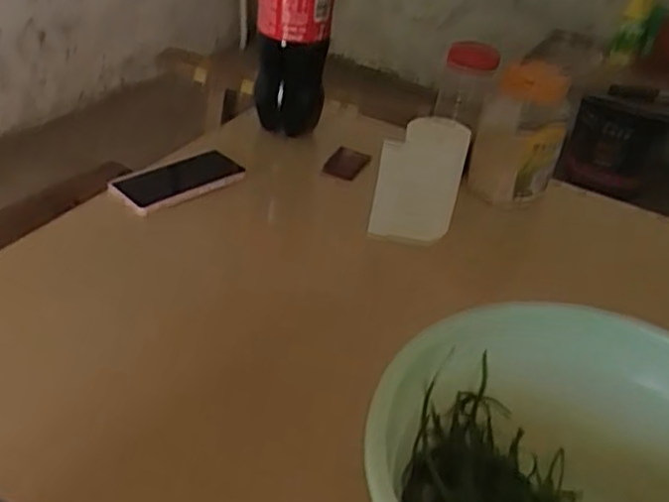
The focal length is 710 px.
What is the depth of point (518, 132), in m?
0.951
